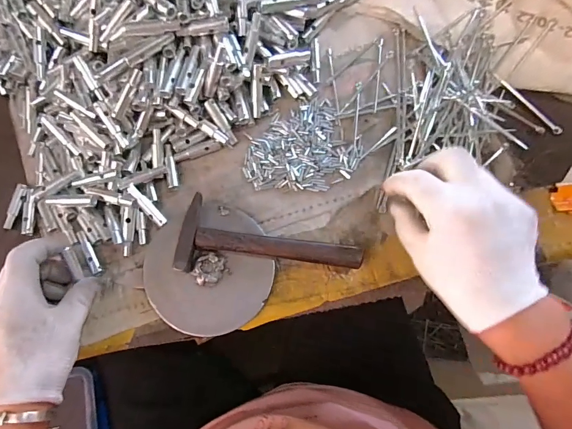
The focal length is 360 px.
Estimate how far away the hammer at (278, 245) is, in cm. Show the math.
Opposite edges: (188, 207), (359, 267)
Actual span parallel to the image plane ≈ 17.5 cm
Span in the image = √((359 − 188)² + (267 − 207)²) = 181 px
Depth = focal length × actual span / span in the image = 360 × 17.5 / 181 = 34.8 cm
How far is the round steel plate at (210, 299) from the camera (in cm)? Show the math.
Opposite edges: (208, 202), (208, 338)
Actual span parallel to the image plane ≈ 13.3 cm
Span in the image = 338 − 202 = 136 px
Depth = focal length × actual span / span in the image = 360 × 13.3 / 136 = 35.2 cm
